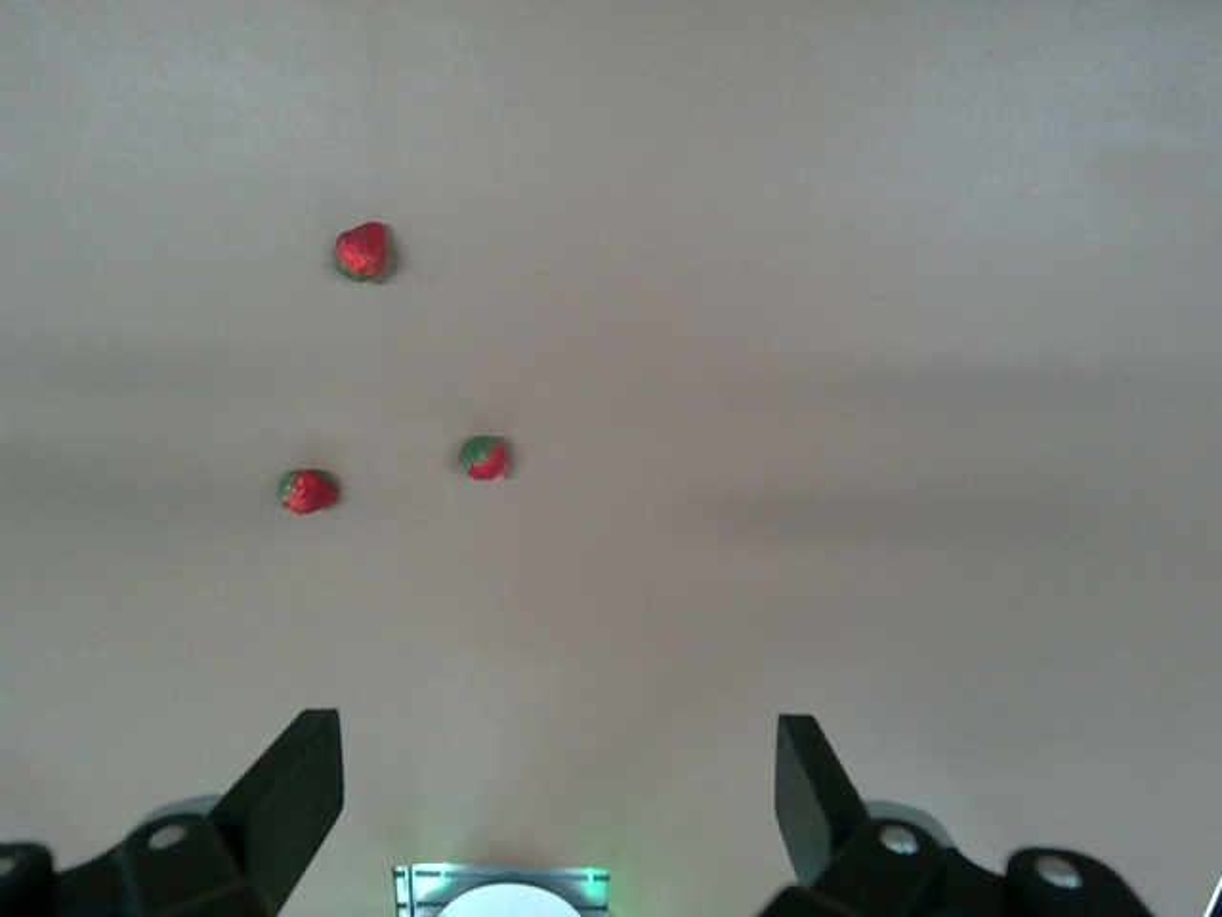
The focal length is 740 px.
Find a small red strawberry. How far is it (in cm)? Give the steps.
Pixel: (358, 247)
Edge pixels: (360, 226), (360, 281)
Span in the image = 281 - 226 = 55 px
True span ~ 3.4 cm
Distance from the camera = focal length * true span / span in the image = 740 * 3.4 / 55 = 45.7 cm
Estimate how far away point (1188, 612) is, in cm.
59.4
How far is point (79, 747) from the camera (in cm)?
61.9
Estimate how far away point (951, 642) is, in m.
0.600
